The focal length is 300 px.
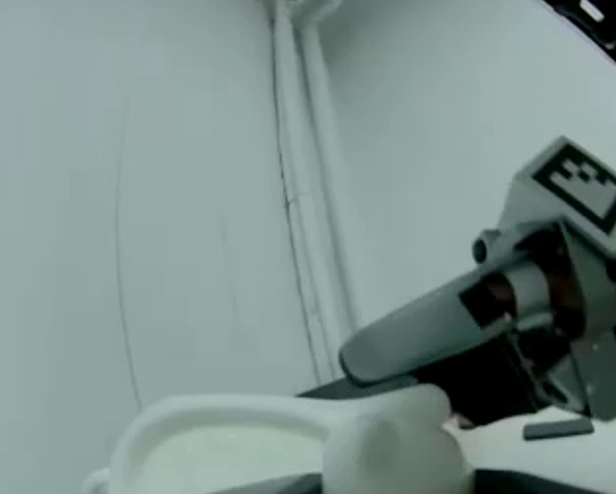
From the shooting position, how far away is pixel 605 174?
0.110 metres

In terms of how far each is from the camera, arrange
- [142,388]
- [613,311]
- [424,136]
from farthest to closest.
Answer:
1. [424,136]
2. [142,388]
3. [613,311]

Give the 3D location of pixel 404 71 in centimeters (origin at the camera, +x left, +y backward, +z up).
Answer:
(-37.0, -121.3, 77.7)

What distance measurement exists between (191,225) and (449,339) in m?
0.836

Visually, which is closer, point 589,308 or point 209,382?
point 589,308

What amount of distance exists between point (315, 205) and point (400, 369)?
3.369 feet

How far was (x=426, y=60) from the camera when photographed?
1.158m

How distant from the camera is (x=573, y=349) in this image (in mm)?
98

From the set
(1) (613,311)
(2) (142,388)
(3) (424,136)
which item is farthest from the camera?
(3) (424,136)

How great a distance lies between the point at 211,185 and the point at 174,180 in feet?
0.381

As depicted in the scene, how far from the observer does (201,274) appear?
2.668 ft

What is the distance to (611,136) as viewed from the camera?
67.5cm

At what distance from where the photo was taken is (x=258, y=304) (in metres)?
0.893

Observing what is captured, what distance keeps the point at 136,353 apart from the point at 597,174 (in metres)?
0.784

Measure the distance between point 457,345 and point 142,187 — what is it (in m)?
0.865

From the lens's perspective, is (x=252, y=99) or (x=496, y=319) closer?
(x=496, y=319)

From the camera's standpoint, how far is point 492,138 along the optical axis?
937 millimetres

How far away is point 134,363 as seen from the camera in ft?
2.001

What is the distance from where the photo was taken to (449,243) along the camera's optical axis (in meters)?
0.985

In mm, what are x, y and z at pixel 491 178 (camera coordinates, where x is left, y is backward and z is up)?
(-613, -921, 271)

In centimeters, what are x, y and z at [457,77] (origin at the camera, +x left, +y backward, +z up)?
(-54.2, -105.9, 70.6)

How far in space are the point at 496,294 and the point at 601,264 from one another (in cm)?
5.1

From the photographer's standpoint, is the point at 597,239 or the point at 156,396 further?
the point at 156,396
